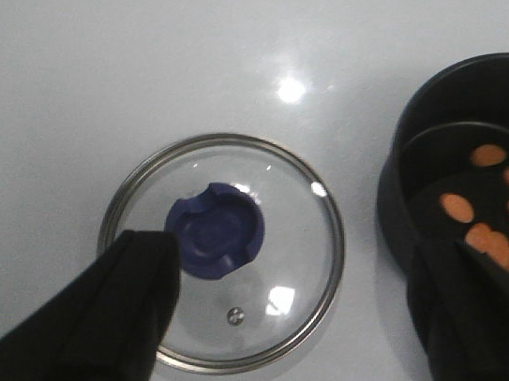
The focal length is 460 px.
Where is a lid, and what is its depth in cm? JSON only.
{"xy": [251, 215], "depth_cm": 28.9}
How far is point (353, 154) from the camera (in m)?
0.358
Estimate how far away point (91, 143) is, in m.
0.358
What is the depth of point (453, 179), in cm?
35.3
